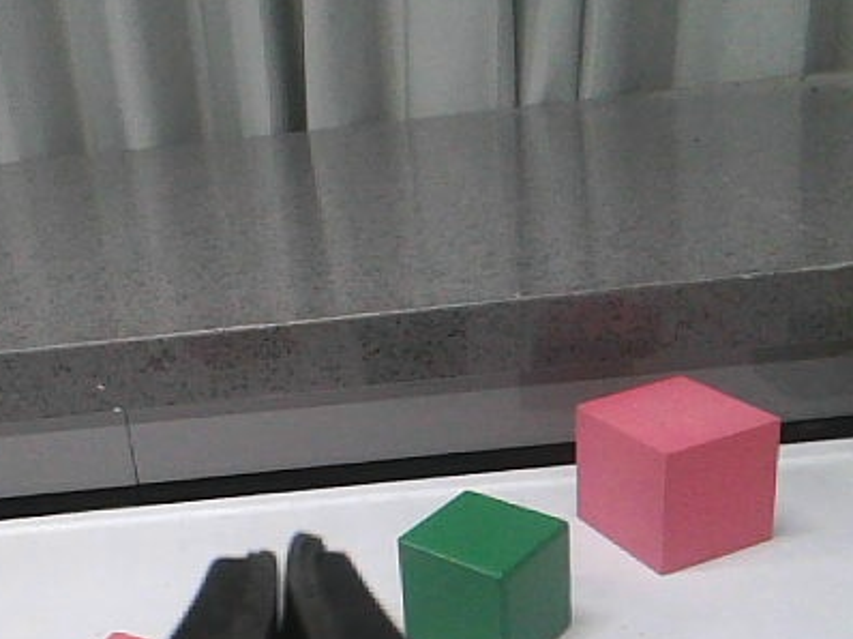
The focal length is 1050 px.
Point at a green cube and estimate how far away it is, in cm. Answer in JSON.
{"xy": [483, 580], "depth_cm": 39.2}
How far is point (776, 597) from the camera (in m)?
0.436
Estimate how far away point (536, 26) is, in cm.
110.0
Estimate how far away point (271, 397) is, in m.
0.550
